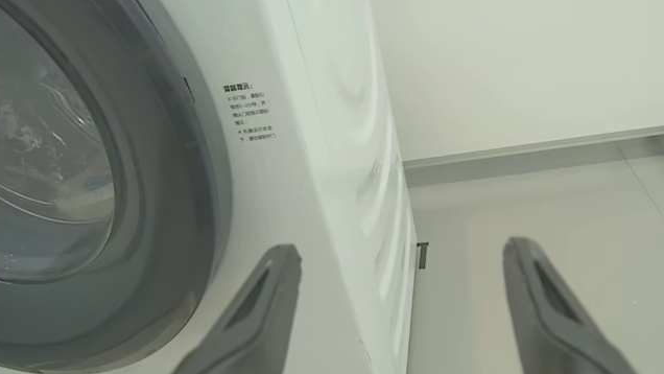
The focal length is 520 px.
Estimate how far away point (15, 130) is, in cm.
44.2
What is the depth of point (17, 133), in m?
0.444
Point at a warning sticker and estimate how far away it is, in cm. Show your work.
Location: (244, 98)
Edges: (242, 82), (255, 141)
Size in pixels = sqrt((255 - 242)^2 + (141 - 82)^2) = 60 px
Real size: about 4.7 cm
Distance from the camera = focal length * real size / size in pixels = 520 * 4.7 / 60 = 40.7 cm
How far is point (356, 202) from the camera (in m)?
0.524
